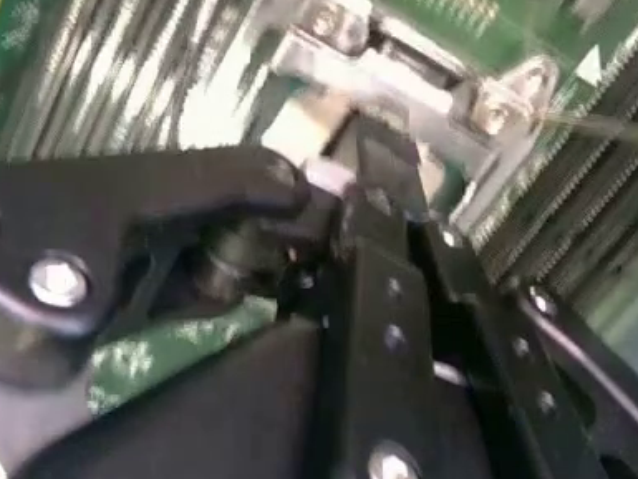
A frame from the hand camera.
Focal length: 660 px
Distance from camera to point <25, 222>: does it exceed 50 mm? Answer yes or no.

yes

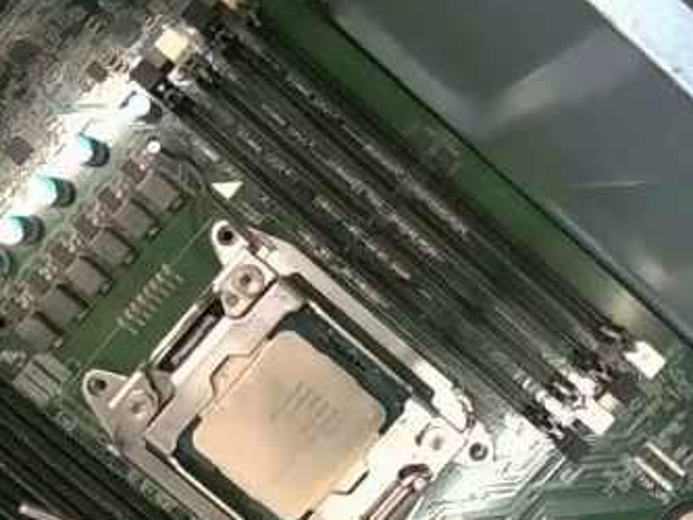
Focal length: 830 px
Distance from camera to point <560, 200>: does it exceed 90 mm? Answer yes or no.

yes

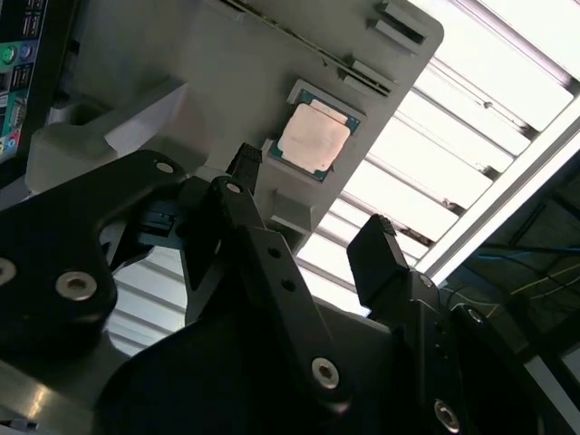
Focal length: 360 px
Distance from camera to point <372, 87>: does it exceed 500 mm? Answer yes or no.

no

